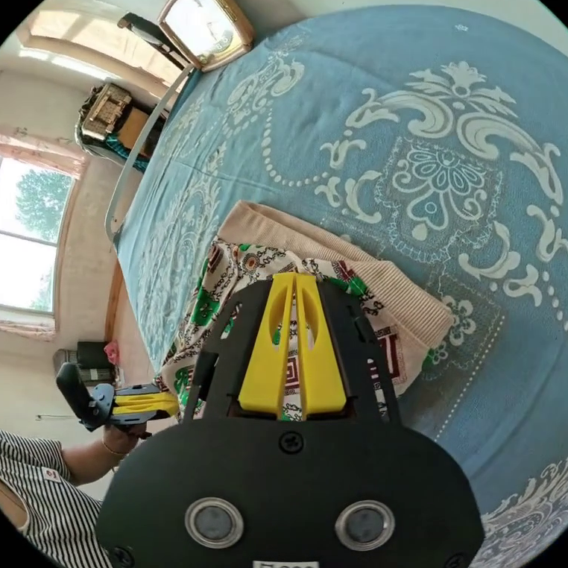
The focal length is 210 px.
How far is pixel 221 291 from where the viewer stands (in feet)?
1.129

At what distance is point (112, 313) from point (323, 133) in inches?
200.42

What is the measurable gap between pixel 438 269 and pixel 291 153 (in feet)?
0.958

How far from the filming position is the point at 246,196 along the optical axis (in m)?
0.372

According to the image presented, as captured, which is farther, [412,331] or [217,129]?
[217,129]

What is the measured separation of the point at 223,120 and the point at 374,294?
0.642m

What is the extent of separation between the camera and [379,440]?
0.044m

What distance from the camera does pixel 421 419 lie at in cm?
16.3

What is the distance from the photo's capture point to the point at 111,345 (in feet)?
11.388

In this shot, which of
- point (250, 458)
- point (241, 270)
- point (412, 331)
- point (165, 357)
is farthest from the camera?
point (165, 357)

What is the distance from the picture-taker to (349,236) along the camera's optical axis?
0.246m

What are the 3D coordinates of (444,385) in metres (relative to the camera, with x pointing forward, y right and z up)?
(0.158, 0.161, -0.103)

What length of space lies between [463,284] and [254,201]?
337 millimetres

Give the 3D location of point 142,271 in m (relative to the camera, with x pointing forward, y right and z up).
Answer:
(0.655, -0.508, 0.043)

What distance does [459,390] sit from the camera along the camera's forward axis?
147 millimetres

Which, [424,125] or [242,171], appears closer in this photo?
[424,125]

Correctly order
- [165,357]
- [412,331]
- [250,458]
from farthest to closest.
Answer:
[165,357] → [412,331] → [250,458]

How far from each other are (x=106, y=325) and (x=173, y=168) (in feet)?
15.433

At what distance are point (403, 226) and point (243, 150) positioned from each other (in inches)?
14.84

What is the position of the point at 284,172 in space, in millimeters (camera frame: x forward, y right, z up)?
(324, -1, 187)

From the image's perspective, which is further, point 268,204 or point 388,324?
point 268,204

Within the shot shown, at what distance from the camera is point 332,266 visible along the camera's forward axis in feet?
0.707

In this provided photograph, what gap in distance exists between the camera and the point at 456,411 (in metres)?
0.143
